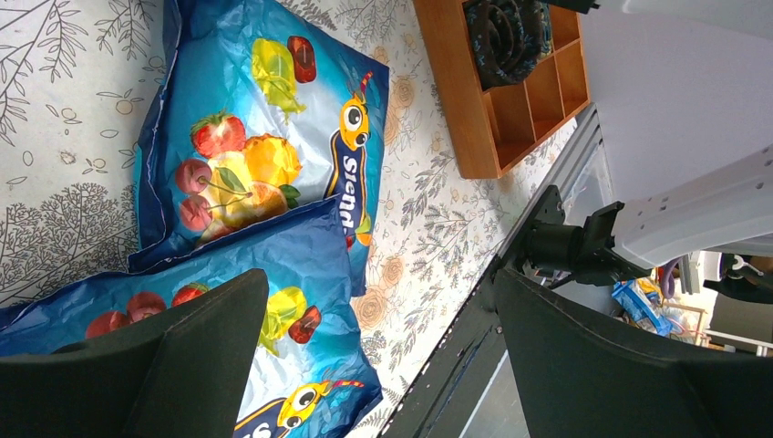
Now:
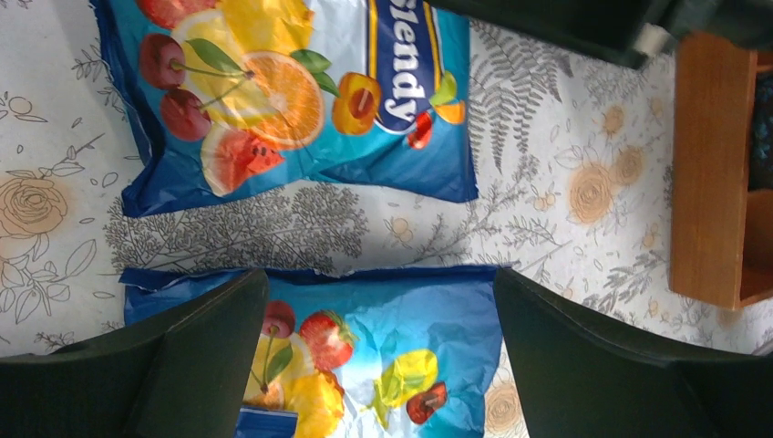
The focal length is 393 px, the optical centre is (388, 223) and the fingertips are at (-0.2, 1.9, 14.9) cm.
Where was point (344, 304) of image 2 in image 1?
[203, 273]
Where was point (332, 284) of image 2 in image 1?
[185, 262]
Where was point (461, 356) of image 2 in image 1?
[322, 281]
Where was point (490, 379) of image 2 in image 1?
[355, 289]
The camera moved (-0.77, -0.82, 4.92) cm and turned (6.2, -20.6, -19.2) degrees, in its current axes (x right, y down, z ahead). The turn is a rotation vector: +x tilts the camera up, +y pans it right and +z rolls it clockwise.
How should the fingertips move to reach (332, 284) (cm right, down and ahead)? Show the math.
Same point in image 1: (185, 262)
Lens distortion: small
Corrected for the turn = (185, 262) rotated by (-6.2, 20.6, 19.2) degrees = (331, 258)
Shift in y = 258 - 284 = -26 px
Pixels from centre = 258 - 223 = 35 px
Depth = (focal length * move down - pixels from centre * move ahead) / shift = (393 * (-0.82) - 35 * 4.92) / (-26) = (-322.26 - 172.2) / (-26) = -494.46 / (-26) = 19.0 cm
Right of the camera = (x - centre x) * depth / focal length = (332 - 388) * 19.0 / 393 = -2.7 cm
Down from the camera = (y - centre y) * depth / focal length = (284 - 223) * 19.0 / 393 = 2.9 cm
Offset = (right, down, depth) - fingertips = (-2.7, 2.9, 19.0) - (-0.2, 1.9, 14.9) = (-2.5, 1.0, 4.1) cm
Between the fingers? no
